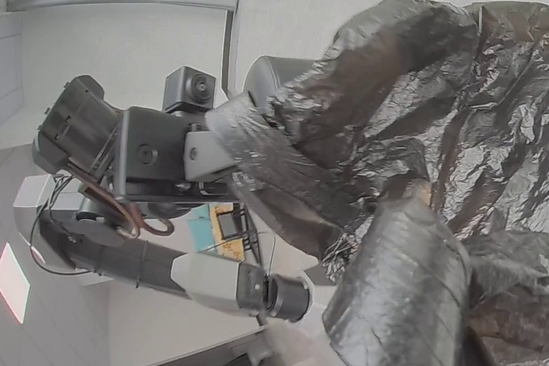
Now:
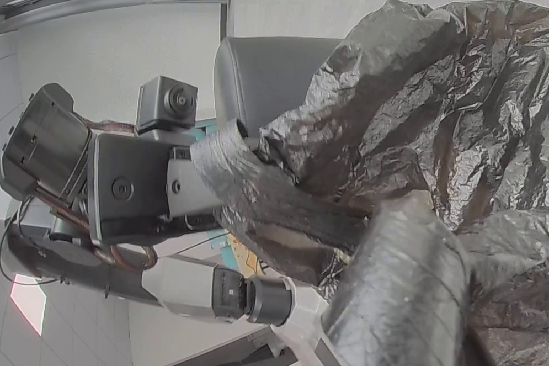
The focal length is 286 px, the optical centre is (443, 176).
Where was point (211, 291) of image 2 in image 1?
[236, 285]
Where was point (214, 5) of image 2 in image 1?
[221, 11]
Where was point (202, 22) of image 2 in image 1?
[208, 26]
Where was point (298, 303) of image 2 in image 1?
[314, 301]
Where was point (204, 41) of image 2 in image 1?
[209, 45]
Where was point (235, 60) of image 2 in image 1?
[279, 79]
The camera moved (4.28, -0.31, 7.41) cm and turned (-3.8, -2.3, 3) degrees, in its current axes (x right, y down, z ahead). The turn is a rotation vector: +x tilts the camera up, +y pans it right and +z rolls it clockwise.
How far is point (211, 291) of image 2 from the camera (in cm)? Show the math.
Match in image 1: (236, 285)
Lens distortion: too large to triangulate
Estimated depth ≈ 34.1 cm
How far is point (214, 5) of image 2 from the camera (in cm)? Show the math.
Match in image 1: (221, 11)
Lens distortion: too large to triangulate
Estimated depth ≈ 245.2 cm
